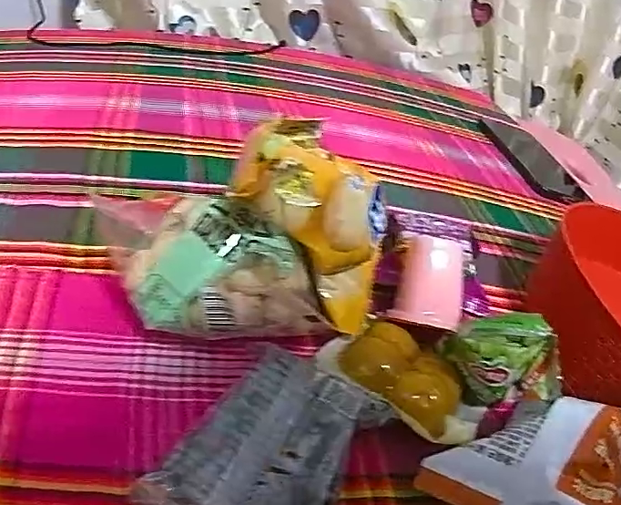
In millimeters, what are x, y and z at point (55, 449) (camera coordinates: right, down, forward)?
(-88, 67, 172)

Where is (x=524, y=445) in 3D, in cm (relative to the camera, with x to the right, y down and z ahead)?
(7.8, 6.3, 17.9)

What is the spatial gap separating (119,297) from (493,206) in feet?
1.02

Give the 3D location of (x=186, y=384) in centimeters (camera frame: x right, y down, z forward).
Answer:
(-4.9, 5.1, 21.2)

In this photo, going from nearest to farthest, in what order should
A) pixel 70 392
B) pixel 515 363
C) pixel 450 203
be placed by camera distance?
pixel 70 392, pixel 515 363, pixel 450 203

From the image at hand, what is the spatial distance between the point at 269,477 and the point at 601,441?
4.64 inches

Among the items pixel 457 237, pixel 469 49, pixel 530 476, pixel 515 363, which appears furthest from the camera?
pixel 469 49

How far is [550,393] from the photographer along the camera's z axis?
0.21 m

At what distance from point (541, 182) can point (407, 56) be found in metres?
0.33

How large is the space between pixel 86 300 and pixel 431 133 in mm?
398

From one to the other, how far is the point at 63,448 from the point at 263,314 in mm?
88

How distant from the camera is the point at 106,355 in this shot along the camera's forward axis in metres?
0.21

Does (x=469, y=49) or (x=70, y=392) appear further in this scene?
(x=469, y=49)

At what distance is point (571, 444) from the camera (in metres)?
0.17

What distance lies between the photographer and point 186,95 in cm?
46.7

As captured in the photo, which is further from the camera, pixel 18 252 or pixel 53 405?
pixel 18 252

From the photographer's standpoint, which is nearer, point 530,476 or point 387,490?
point 530,476

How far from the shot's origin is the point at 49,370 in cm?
19.9

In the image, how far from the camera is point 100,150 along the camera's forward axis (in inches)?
13.89

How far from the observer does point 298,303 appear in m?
0.22

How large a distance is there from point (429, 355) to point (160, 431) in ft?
0.38

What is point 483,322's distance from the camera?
21.8 cm

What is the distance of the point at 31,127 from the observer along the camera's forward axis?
363 mm
